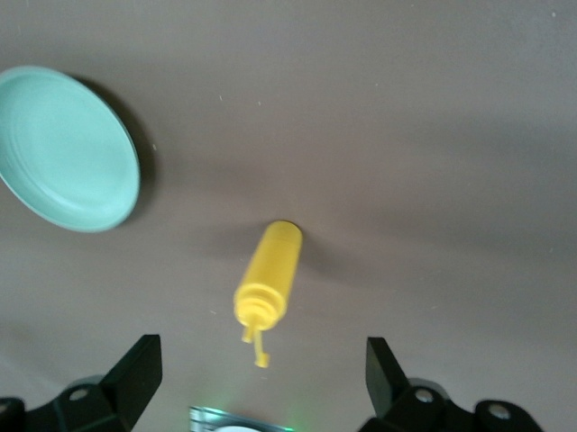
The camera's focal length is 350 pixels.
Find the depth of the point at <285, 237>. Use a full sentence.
Looking through the camera, the point at <285, 237> is about 40.4 cm away.

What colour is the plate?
Light turquoise

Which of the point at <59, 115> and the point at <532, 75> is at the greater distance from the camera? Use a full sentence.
Comparing how far the point at <59, 115> and the point at <532, 75> are from the camera, the farther is the point at <59, 115>.

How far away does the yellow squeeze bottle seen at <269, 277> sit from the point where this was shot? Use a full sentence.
The yellow squeeze bottle seen at <269, 277> is at a depth of 33.2 cm.

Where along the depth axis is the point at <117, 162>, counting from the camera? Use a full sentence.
By my estimate, the point at <117, 162> is 42.7 cm from the camera.

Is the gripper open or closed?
The gripper is open.

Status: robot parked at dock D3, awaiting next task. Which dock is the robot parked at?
The robot is parked at dock D3.

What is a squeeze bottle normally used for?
It is normally used for dispensing sauces such as mustard or ketchup.

